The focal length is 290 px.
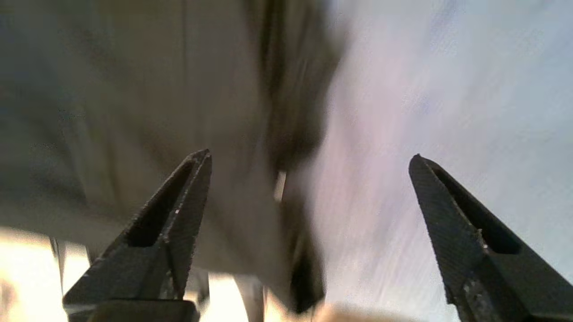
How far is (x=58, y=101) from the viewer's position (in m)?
0.218

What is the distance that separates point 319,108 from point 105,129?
16.7 cm

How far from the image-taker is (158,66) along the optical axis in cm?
20.2

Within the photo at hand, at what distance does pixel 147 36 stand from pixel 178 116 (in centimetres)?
5.7

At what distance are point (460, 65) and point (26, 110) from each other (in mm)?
318

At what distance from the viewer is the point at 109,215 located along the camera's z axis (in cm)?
25.3

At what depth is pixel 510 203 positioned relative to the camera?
0.210 metres

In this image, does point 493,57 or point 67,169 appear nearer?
point 493,57

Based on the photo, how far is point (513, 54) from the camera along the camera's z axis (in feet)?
0.581

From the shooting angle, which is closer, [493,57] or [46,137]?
[493,57]

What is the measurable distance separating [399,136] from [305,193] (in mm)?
82

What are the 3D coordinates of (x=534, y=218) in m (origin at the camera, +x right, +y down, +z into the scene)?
(0.183, 0.042, 0.211)

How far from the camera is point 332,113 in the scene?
0.671ft

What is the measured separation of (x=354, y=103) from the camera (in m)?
0.200

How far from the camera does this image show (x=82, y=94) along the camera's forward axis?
0.214 meters

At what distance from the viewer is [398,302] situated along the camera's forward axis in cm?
26.0

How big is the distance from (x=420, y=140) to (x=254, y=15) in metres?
0.142

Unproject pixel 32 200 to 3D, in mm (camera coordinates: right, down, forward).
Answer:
(-230, 35, 255)

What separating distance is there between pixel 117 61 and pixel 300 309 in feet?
0.850

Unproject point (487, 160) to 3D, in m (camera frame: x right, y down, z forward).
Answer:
(0.141, -0.001, 0.202)
